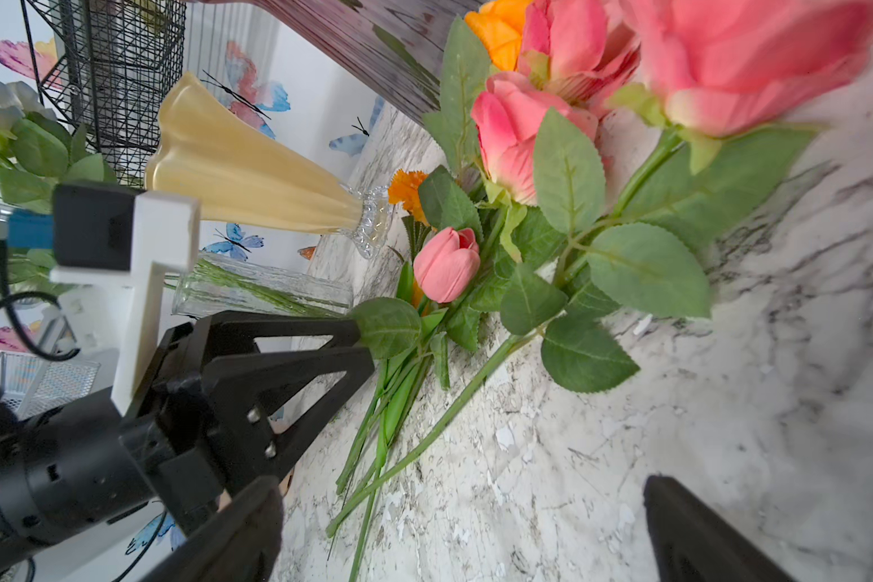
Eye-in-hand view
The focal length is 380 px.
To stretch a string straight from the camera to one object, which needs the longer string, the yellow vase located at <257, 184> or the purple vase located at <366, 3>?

The yellow vase

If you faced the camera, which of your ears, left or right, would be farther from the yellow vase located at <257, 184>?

Left

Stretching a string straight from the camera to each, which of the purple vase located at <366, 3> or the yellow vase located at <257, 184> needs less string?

The purple vase

